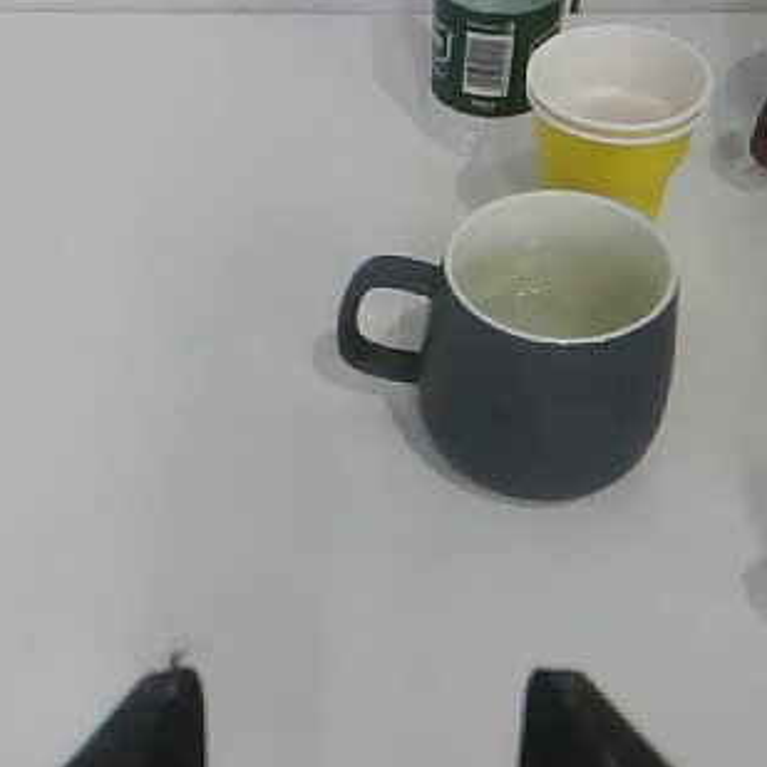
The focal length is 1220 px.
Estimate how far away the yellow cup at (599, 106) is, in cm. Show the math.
Physical span ≈ 6.6 cm
Opposite edges: (529, 86), (691, 133)
Span in pixels = √((691 − 529)² + (133 − 86)²) = 169 px
Distance from the camera = focal length × physical span ÷ span in pixels = 1220 × 6.6 ÷ 169 = 47.6 cm
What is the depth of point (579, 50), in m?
0.51
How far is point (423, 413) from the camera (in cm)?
45.6
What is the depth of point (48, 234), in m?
0.55
